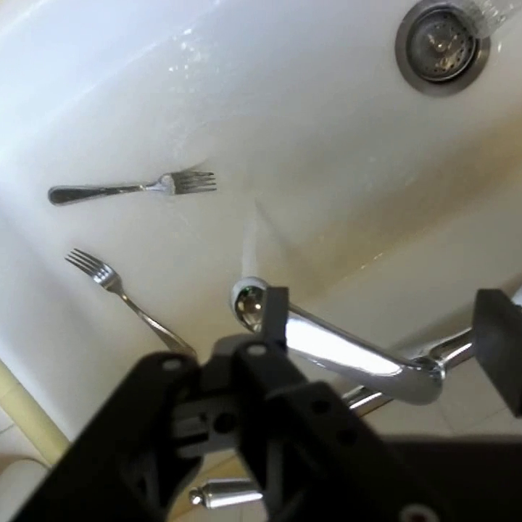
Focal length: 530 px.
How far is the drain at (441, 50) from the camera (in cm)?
62.2
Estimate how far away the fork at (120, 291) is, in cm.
68.3
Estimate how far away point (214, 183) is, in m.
0.655
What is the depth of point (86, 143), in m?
0.638
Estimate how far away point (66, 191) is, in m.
0.653
